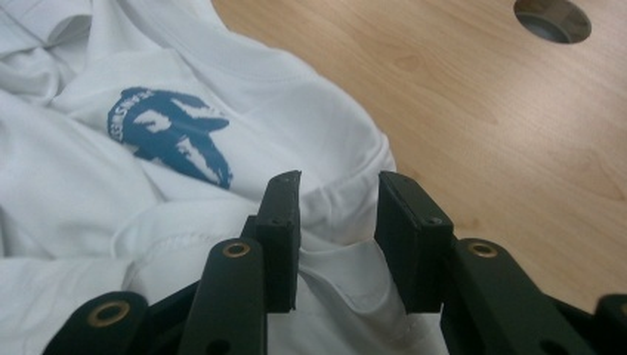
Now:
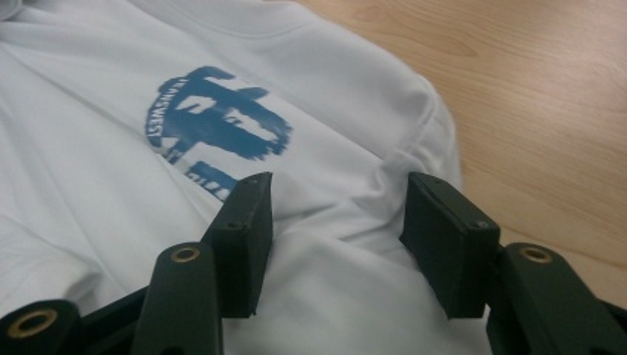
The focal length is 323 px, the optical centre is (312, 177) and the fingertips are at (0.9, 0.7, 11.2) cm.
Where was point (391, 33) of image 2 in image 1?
[427, 87]
